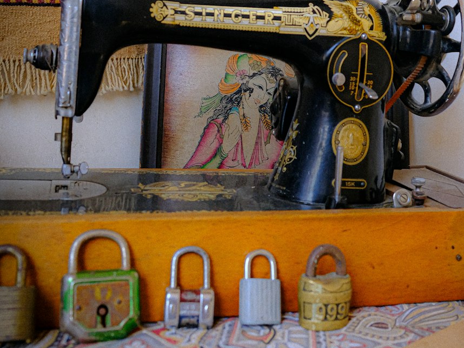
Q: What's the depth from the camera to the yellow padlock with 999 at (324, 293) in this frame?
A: 65.1 cm
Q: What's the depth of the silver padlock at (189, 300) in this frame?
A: 64.2 cm
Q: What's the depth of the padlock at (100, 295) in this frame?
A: 61.7 cm
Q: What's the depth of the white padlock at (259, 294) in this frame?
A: 65.7 cm
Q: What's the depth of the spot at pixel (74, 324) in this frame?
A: 60.1 cm
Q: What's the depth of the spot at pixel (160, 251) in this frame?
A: 64.8 cm
